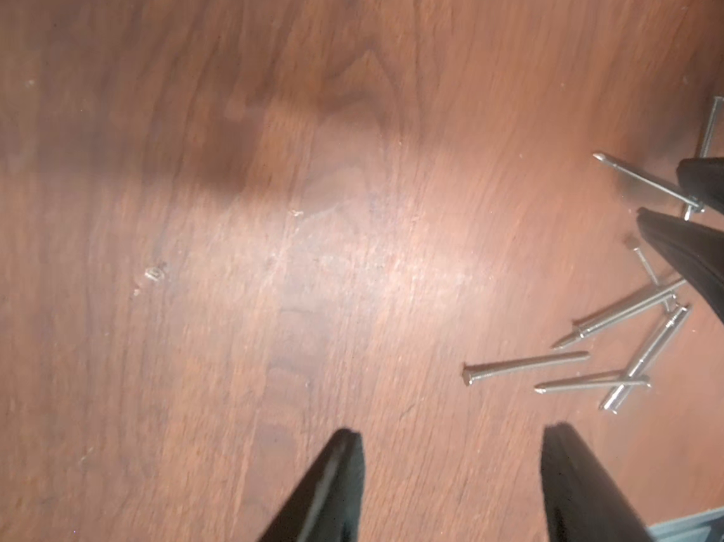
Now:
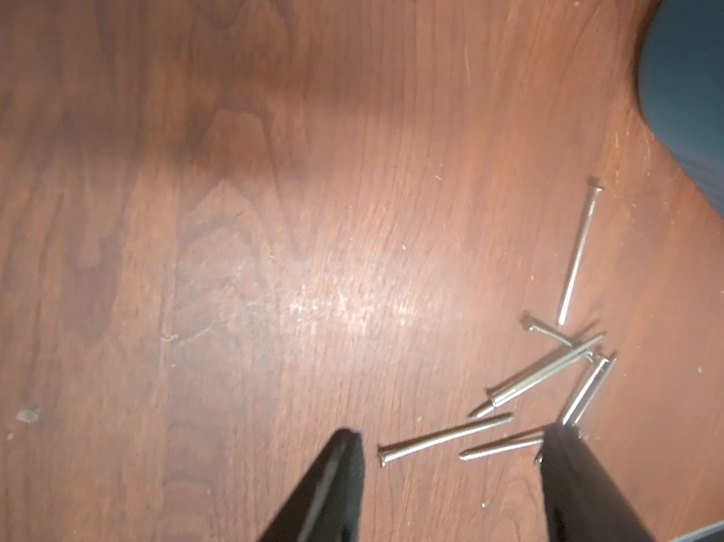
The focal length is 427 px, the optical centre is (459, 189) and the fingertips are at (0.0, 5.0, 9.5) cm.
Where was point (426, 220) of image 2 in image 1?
[546, 131]
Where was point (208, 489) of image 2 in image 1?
[306, 381]
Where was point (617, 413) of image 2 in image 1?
[680, 369]
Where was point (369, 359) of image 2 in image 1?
[471, 272]
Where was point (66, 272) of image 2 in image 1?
[212, 123]
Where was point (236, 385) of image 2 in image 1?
[347, 277]
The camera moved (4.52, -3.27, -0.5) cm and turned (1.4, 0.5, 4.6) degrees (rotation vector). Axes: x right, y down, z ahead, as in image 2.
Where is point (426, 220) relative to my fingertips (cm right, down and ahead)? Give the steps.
Same point in image 1: (546, 131)
Lens distortion: small
Without the rotation = (546, 131) rotated by (-1.4, -0.5, -4.6) degrees = (537, 135)
Disparity in x = 537 − 426 = 111 px
Pixels from centre = 537 − 459 = 78 px
Depth = (focal length × move right − pixels from centre × move ahead) ÷ disparity = (427 × 4.52 − 78 × (-0.5)) ÷ 111 = (1930.04 − (-39)) ÷ 111 = 1969.04 ÷ 111 = 17.7 cm
Right of the camera = (x − centre x) × depth ÷ focal length = (426 − 459) × 17.7 ÷ 427 = -1.4 cm
Down from the camera = (y − centre y) × depth ÷ focal length = (220 − 189) × 17.7 ÷ 427 = 1.3 cm
Offset = (right, down, depth) − fingertips = (-1.4, 1.3, 17.7) − (0.0, 5.0, 9.5) = (-1.4, -3.7, 8.2) cm
Between the fingers? no
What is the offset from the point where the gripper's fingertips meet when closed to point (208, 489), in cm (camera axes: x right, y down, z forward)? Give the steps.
Same point in image 1: (306, 381)
Lens distortion: small
Without the rotation = (306, 381) rotated by (-1.4, -0.5, -4.6) degrees = (317, 406)
Disparity in x = 317 − 208 = 109 px
Pixels from centre = 317 − 459 = -142 px
Depth = (focal length × move right − pixels from centre × move ahead) ÷ disparity = (427 × 4.52 − (-142) × (-0.5)) ÷ 109 = (1930.04 − 71) ÷ 109 = 1859.04 ÷ 109 = 17.1 cm
Right of the camera ≈ -10.1 cm
Down from the camera ≈ 11.3 cm
Offset = (right, down, depth) − fingertips = (-10.1, 11.3, 17.1) − (0.0, 5.0, 9.5) = (-10.1, 6.3, 7.6) cm
Between the fingers? no
